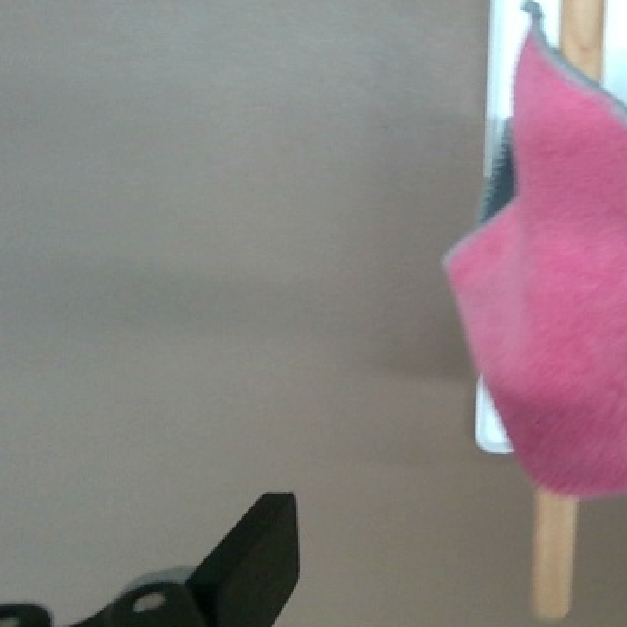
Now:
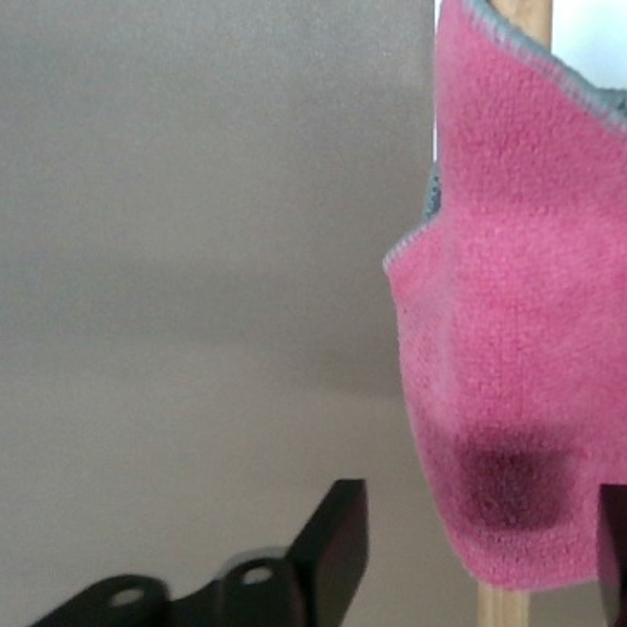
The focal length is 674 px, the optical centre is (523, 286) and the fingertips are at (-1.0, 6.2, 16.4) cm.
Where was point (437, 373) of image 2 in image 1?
[506, 333]
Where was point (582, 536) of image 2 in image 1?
[619, 454]
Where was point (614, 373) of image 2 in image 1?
out of view
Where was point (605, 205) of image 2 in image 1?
out of view
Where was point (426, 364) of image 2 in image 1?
[495, 329]
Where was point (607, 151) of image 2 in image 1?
out of view
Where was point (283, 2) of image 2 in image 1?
[366, 48]
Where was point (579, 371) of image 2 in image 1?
[620, 322]
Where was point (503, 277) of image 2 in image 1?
[568, 249]
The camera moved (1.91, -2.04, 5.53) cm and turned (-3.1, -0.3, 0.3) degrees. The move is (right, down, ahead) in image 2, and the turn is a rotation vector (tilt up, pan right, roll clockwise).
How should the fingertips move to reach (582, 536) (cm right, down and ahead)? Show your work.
Match in image 1: (619, 454)
Lens distortion: small
Without the rotation = (619, 454) rotated by (3.1, 0.3, -0.3) degrees = (622, 415)
Shift in y = 415 - 536 = -121 px
Pixels from centre = 415 - 286 = 129 px
Depth = (focal length × move down - pixels from centre × move ahead) / shift = (674 × (-2.04) - 129 × 5.53) / (-121) = (-1374.96 - 713.37) / (-121) = -2088.33 / (-121) = 17.3 cm
Right of the camera = (x - centre x) × depth / focal length = (582 - 523) × 17.3 / 674 = 1.5 cm
Down from the camera = (y - centre y) × depth / focal length = (536 - 286) × 17.3 / 674 = 6.4 cm
Offset = (right, down, depth) - fingertips = (1.5, 6.4, 17.3) - (-1.0, 6.2, 16.4) = (2.5, 0.2, 0.9) cm
If I closed now, would that point be between the fingertips? maybe
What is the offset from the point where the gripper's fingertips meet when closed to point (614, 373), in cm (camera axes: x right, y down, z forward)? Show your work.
Match in image 1: out of view, so can't triangulate
Depth by eye ≈ 16.7 cm
Right of the camera = (x - centre x) × depth / focal length = (614 - 523) × 16.7 / 674 = 2.3 cm
Down from the camera = (y - centre y) × depth / focal length = (373 - 286) × 16.7 / 674 = 2.2 cm
Offset = (right, down, depth) - fingertips = (2.3, 2.2, 16.7) - (-1.0, 6.2, 16.4) = (3.3, -4.0, 0.3) cm
If I closed now, would that point be between the fingertips? no
